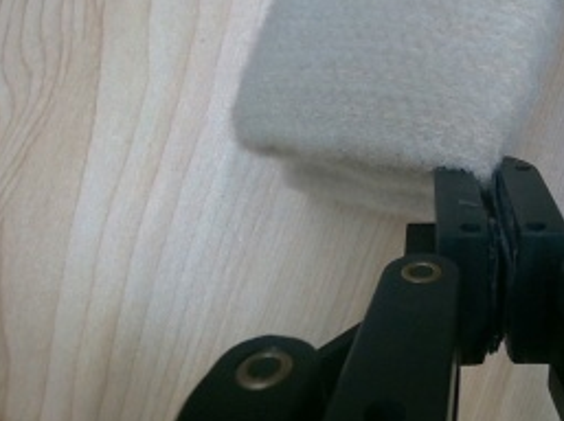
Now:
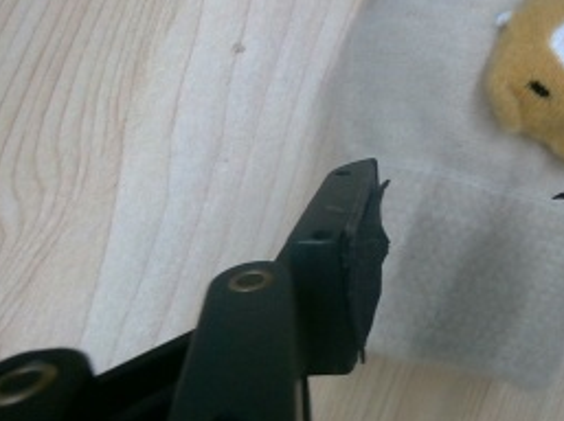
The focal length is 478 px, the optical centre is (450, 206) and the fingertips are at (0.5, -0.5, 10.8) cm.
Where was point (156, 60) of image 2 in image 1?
out of view
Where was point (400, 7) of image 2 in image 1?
out of view
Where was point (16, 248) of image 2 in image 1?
[10, 129]
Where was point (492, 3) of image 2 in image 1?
out of view
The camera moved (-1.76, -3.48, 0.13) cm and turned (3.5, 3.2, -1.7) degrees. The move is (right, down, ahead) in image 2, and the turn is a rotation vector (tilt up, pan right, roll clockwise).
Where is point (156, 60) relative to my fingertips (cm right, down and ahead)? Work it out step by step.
Same point in image 1: out of view, so can't triangulate
Depth ≈ 16.6 cm
Right of the camera = (x - centre x) · depth / focal length = (156 - 450) · 16.6 / 478 = -10.2 cm
Down from the camera = (y - centre y) · depth / focal length = (60 - 206) · 16.6 / 478 = -5.1 cm
Offset = (right, down, depth) - fingertips = (-10.2, -5.1, 16.6) - (0.5, -0.5, 10.8) = (-10.7, -4.6, 5.8) cm
Between the fingers? no
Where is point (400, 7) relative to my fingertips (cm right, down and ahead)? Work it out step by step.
Same point in image 1: out of view, so can't triangulate
Depth ≈ 15.1 cm
Right of the camera = (x - centre x) · depth / focal length = (400 - 450) · 15.1 / 478 = -1.6 cm
Down from the camera = (y - centre y) · depth / focal length = (7 - 206) · 15.1 / 478 = -6.3 cm
Offset = (right, down, depth) - fingertips = (-1.6, -6.3, 15.1) - (0.5, -0.5, 10.8) = (-2.1, -5.8, 4.3) cm
Between the fingers? no
